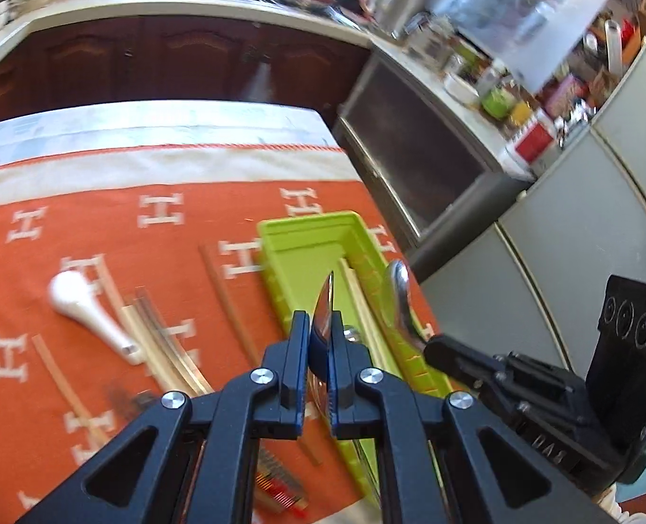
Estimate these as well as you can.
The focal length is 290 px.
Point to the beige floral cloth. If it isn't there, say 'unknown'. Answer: unknown
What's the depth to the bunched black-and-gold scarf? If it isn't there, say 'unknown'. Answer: unknown
Where along the depth axis is the orange cloth near (137, 236), counting from the camera? If it isn't there, say 'unknown'. Answer: Estimated at 256 mm.
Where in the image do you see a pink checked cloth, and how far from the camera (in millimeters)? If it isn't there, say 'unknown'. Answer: unknown
